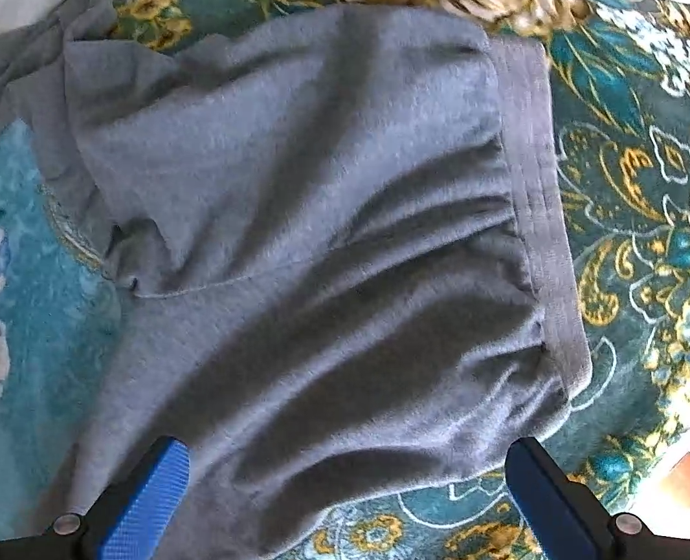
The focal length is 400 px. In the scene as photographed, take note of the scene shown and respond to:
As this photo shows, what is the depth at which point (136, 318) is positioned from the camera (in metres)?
0.238

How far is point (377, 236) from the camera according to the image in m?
0.231

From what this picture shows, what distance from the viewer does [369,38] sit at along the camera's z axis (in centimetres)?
21.7

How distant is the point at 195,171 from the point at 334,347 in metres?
0.137

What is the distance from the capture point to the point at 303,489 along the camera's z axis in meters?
0.223

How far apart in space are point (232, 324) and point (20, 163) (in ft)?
0.898

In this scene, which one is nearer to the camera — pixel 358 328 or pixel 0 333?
pixel 358 328

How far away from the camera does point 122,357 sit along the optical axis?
0.236 meters

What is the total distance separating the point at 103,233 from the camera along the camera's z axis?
0.243m

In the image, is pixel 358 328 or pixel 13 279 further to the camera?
pixel 13 279

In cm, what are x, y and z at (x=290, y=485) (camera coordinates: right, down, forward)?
(-3.5, 12.9, 22.7)

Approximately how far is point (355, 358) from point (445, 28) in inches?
8.64

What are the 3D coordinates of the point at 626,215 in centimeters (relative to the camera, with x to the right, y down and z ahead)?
(20.6, -5.4, 23.8)

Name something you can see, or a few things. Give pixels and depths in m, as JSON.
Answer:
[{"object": "grey sweatshirt", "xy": [319, 247], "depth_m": 0.232}, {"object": "teal flowered blanket", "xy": [670, 195], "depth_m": 0.236}, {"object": "ribbed hem", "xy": [547, 221], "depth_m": 0.227}]

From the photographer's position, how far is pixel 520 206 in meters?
0.229

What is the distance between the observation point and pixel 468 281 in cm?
22.4

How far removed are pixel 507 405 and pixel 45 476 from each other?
0.393 m
